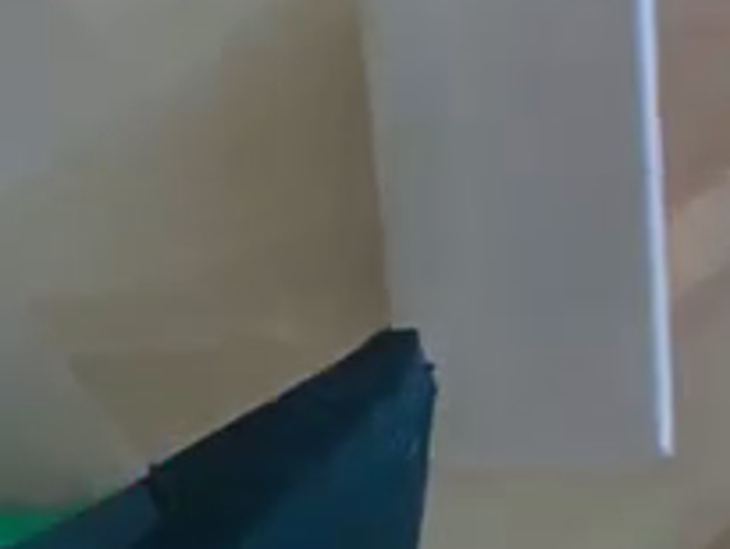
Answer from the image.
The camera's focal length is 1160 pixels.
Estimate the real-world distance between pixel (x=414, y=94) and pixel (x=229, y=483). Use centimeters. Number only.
5.4
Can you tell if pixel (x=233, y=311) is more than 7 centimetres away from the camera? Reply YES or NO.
YES.
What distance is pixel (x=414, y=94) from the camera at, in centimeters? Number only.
12.1
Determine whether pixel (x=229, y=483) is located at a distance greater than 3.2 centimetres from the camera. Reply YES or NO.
YES.
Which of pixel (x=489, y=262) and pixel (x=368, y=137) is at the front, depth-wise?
pixel (x=489, y=262)
